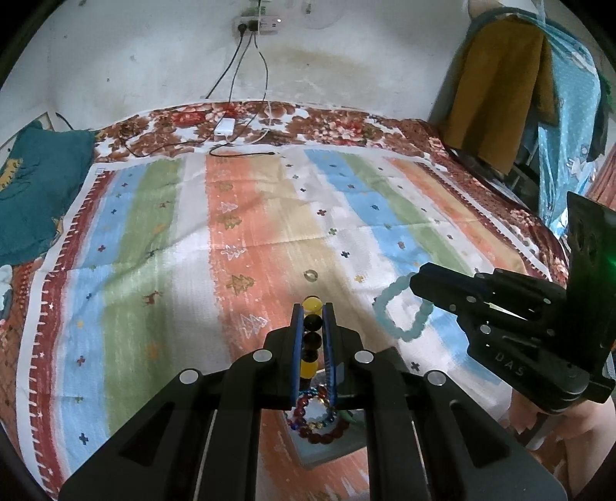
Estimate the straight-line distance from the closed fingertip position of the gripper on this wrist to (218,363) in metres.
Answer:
0.192

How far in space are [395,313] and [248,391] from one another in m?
0.333

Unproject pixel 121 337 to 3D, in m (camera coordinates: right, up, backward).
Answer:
(-0.262, -0.112, -0.230)

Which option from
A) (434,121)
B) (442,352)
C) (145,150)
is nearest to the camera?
(442,352)

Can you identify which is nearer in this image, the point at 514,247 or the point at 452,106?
the point at 514,247

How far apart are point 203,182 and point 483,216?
932mm

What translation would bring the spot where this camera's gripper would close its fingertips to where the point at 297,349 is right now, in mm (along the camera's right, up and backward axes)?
(-6, -2, 44)

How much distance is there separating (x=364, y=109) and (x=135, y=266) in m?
1.204

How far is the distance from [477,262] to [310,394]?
522 millimetres

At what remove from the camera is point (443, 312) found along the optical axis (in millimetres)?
368

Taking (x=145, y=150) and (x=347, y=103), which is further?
(x=347, y=103)

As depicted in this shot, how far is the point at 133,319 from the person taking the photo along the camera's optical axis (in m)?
0.255

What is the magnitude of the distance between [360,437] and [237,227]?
0.385 m

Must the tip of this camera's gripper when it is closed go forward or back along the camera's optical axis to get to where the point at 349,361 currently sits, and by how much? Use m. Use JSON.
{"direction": "back", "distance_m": 0.053}

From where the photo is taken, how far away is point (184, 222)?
1.325 ft

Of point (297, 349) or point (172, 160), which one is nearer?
point (297, 349)

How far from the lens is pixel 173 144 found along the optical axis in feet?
2.048

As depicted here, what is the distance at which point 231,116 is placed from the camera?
31.20 inches

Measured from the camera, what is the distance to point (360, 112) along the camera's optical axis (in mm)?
1026

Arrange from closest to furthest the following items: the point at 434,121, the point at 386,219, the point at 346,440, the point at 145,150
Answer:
the point at 346,440, the point at 386,219, the point at 145,150, the point at 434,121

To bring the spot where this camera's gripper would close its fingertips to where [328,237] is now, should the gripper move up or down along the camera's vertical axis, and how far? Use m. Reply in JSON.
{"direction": "up", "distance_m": 0.068}

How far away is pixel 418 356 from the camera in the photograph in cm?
30.1

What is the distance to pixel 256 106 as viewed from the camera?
32.56 inches

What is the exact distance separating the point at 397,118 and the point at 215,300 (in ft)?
4.372

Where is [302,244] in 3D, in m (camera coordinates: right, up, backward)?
(-0.018, 0.019, -0.427)

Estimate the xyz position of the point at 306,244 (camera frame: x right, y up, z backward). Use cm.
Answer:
(-1.1, 1.8, -42.7)

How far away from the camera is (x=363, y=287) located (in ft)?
1.250
